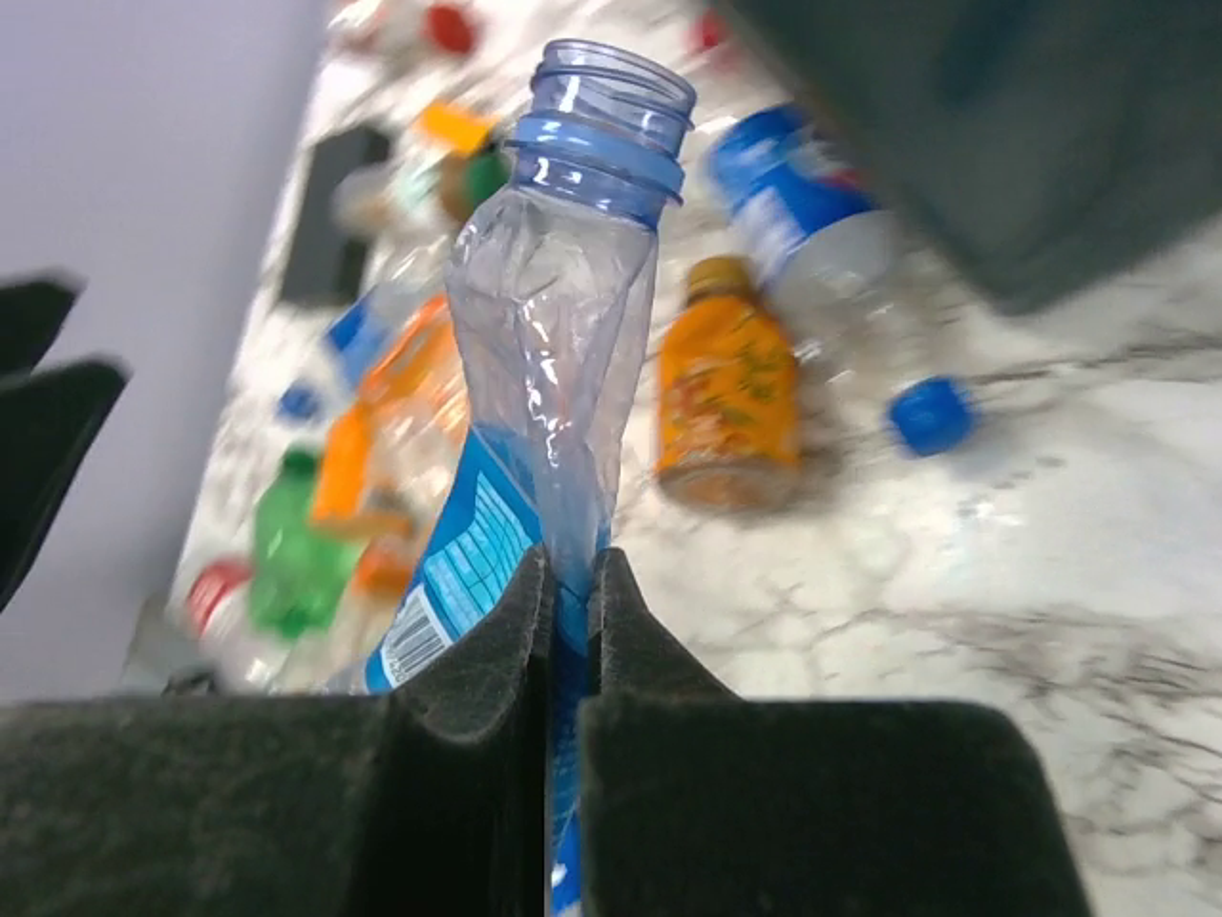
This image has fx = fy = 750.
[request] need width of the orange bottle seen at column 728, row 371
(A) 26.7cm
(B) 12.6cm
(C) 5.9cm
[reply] (C)
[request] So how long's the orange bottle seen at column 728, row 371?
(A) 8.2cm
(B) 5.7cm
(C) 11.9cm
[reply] (C)
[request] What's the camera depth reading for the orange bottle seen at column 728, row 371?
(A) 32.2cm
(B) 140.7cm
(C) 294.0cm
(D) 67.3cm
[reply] (A)
